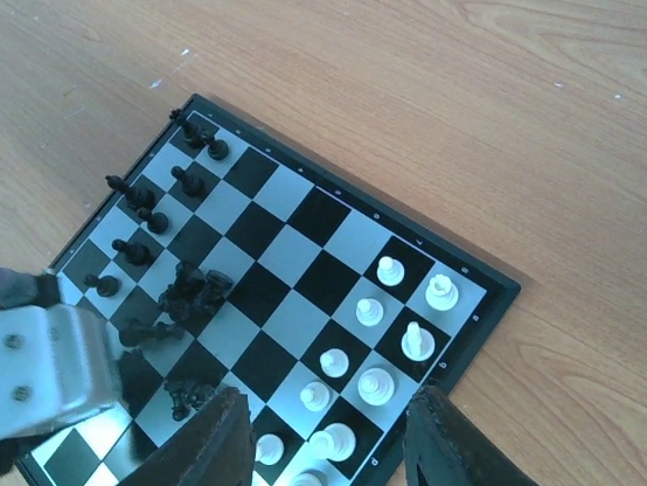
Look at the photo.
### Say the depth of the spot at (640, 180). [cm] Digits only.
27

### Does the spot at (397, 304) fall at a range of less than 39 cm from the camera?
Yes.

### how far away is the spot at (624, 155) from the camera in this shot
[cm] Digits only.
28

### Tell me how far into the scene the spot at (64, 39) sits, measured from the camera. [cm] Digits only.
46

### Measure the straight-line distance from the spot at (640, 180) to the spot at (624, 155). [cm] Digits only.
2

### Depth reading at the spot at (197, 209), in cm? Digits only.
33

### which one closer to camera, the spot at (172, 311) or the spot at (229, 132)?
spot at (172, 311)

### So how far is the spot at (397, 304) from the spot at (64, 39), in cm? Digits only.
44

